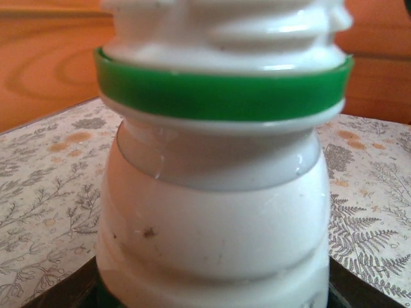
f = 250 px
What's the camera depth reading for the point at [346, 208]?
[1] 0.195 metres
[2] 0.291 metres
[2] 0.291 metres
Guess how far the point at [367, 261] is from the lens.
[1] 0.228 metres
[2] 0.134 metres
[1] 0.228 metres
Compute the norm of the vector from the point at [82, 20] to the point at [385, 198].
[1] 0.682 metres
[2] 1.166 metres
[1] 0.682 metres
